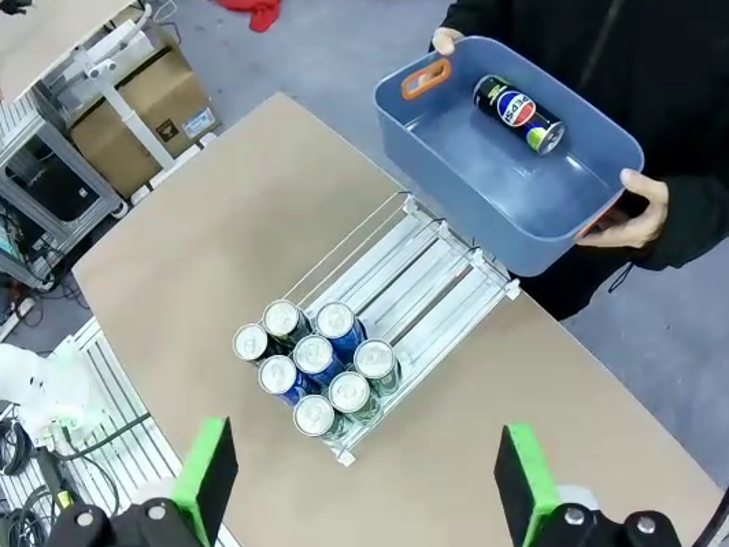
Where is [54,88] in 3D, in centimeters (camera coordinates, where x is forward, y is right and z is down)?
(199.8, -154.0, -94.2)

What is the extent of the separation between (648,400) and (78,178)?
95.91 inches

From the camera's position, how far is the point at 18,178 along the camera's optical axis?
1955mm

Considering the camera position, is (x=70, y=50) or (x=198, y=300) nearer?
(x=198, y=300)

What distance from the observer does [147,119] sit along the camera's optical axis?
1.883 m

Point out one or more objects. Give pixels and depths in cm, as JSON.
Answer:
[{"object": "dispenser", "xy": [429, 276], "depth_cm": 78.8}, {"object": "blue bin", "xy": [469, 188], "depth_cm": 47.1}]

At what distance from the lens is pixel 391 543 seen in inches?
25.04

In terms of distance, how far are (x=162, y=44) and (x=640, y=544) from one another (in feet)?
7.769

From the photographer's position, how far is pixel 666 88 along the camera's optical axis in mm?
464

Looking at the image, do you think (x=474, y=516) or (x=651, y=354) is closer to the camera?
(x=474, y=516)

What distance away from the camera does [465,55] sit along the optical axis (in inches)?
23.04

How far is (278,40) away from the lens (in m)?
2.376

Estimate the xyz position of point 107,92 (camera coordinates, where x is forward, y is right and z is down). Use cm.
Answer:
(163.2, -98.3, -70.6)

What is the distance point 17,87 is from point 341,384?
1540 mm

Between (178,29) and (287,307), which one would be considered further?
(178,29)

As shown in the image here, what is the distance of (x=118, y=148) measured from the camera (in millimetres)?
1871

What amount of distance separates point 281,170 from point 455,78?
1.398ft

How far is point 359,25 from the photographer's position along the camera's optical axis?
231.6cm
